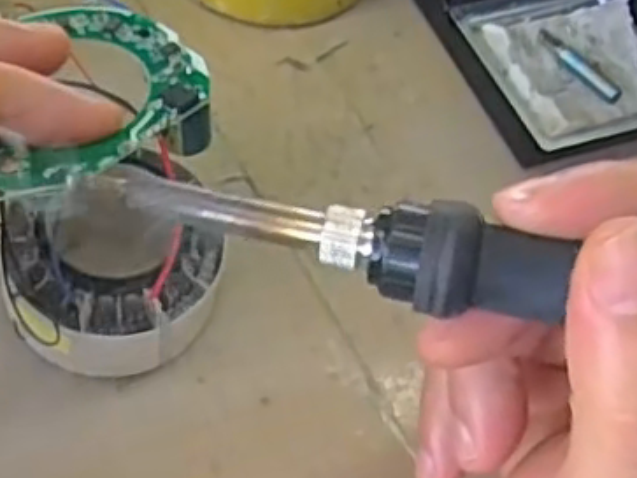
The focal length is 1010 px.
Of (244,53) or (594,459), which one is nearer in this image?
(594,459)

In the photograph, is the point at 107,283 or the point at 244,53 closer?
the point at 107,283

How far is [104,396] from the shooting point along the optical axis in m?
0.30

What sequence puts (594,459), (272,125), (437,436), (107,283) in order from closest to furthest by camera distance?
(594,459) → (437,436) → (107,283) → (272,125)

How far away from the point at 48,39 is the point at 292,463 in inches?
5.50

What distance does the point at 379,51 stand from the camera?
0.39 m

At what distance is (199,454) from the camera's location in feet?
0.96

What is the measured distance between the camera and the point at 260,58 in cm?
37.5

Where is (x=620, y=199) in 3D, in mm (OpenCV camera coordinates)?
(56, -8, 194)

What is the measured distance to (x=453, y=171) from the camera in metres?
0.36

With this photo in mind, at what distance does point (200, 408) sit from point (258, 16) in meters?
0.16

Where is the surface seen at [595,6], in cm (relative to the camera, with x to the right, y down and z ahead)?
(10.6, -8.9, 39.2)

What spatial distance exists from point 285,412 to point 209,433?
2.3 cm

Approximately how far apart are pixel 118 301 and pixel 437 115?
0.15 meters

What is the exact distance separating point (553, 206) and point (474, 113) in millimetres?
186

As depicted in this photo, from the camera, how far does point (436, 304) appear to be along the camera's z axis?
197mm

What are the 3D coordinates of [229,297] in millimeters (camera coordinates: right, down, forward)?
(-29, 19, 322)

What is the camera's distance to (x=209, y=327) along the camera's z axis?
31.4cm

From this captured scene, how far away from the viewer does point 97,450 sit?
29.1 centimetres

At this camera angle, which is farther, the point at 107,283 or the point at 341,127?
the point at 341,127

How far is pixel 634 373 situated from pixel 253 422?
146mm

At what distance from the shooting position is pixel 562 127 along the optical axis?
1.167ft

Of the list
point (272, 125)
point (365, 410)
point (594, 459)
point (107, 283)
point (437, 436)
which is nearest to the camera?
point (594, 459)
